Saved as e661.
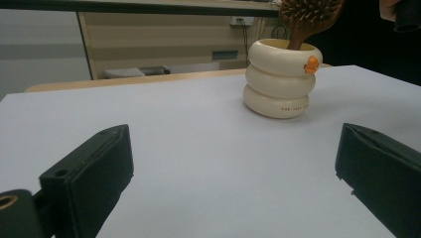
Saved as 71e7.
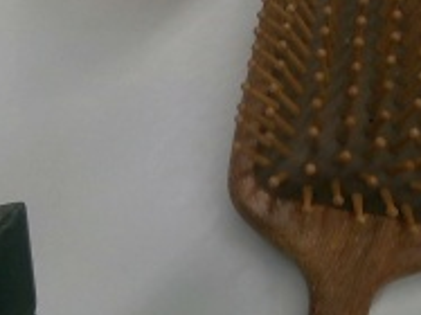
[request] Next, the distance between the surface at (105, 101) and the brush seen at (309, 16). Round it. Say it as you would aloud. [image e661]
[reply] Thirty-two centimetres.
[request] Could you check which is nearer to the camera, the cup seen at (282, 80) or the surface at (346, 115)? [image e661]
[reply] The cup seen at (282, 80).
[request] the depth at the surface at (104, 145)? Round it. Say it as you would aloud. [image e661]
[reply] Seven centimetres.
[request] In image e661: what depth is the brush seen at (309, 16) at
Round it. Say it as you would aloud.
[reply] Twenty-nine centimetres.
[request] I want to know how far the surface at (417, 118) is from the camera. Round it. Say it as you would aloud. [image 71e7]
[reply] Sixteen centimetres.
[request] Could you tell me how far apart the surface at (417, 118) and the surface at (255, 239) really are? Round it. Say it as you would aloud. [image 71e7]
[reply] Seven centimetres.
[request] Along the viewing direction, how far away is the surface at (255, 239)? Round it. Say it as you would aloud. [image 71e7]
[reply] Seventeen centimetres.
